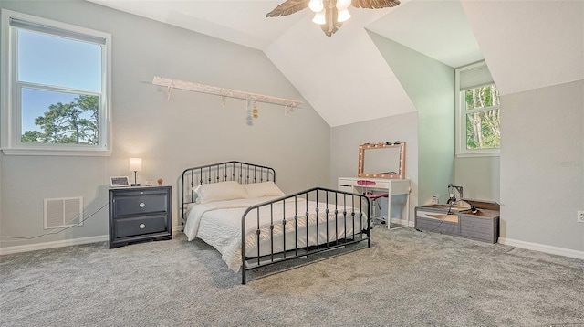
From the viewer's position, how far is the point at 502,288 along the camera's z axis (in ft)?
7.18

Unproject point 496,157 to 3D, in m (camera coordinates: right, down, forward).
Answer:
(3.32, -0.10, 4.38)

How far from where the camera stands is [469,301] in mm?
1969

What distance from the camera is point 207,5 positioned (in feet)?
11.7

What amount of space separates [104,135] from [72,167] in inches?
21.1

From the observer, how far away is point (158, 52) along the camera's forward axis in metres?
3.97

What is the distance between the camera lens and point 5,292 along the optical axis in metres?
2.10

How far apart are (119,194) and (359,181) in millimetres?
3494

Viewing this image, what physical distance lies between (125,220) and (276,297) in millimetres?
2327

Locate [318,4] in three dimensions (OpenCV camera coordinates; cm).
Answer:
(21, -130, 221)

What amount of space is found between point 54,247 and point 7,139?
1.34 meters

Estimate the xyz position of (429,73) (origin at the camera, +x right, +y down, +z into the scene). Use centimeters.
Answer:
(233, -152, 458)

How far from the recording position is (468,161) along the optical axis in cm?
475

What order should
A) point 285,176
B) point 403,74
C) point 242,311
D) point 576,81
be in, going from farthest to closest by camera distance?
point 285,176
point 403,74
point 576,81
point 242,311

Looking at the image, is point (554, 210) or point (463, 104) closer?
point (554, 210)

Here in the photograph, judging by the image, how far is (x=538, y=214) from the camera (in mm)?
3156

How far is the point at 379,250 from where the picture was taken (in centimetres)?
314

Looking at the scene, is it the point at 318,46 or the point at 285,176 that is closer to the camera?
the point at 318,46

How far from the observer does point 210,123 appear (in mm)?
4422

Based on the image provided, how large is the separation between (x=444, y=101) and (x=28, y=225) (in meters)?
6.30

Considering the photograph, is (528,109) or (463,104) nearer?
(528,109)

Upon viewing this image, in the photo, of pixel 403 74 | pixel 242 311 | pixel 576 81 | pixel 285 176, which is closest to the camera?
pixel 242 311

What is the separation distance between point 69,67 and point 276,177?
3393 mm
